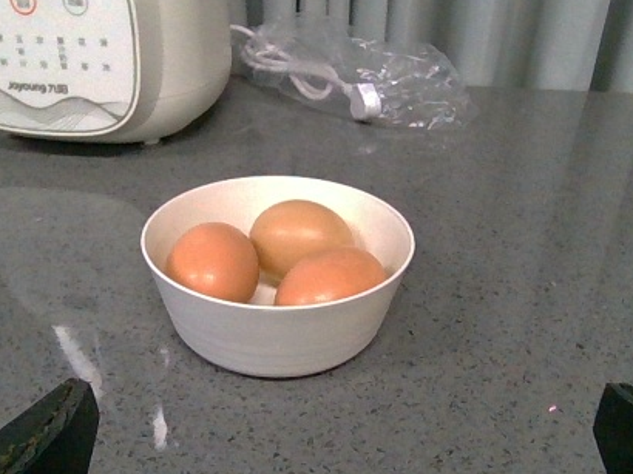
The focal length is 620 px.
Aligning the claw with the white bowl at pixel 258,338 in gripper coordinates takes 0.019 m left and 0.073 m down.
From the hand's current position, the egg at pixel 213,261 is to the left.
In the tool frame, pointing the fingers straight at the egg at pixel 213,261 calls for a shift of 0.039 m left and 0.063 m down.
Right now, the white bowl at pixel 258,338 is 0.135 m from the gripper tips.
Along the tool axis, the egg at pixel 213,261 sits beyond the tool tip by 0.153 m.
